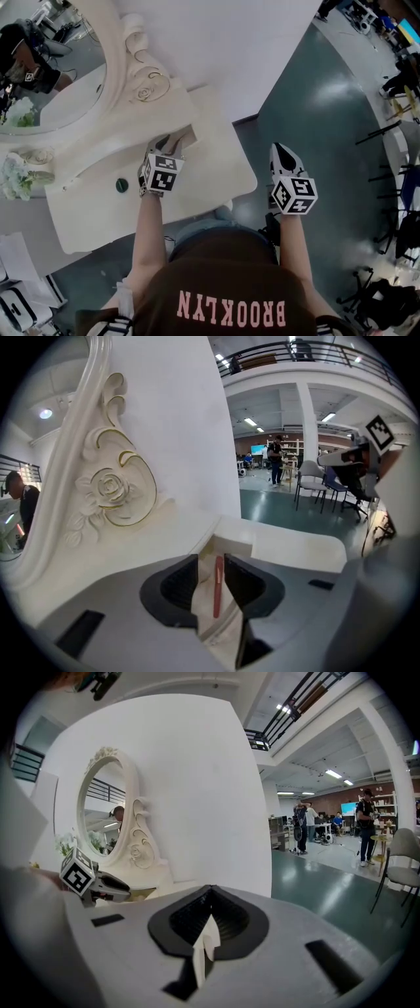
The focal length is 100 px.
1. Measured from the camera, is the spot at pixel (193, 425) farther than the spot at pixel (250, 501)? Format: JSON
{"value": false}
2. Measured from the camera, is the spot at pixel (201, 464) farther than the spot at pixel (254, 449)? Format: JSON
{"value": false}
3. Measured from the camera, is the spot at pixel (140, 432) farther than the spot at pixel (302, 521)? Format: JSON
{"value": false}
4. Checking: how far is the spot at pixel (262, 435) from my camera right now (cm)? Format: JSON
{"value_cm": 385}
5. The spot at pixel (140, 432) from the spot at pixel (250, 501), distance (cm)? Format: JSON
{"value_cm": 234}
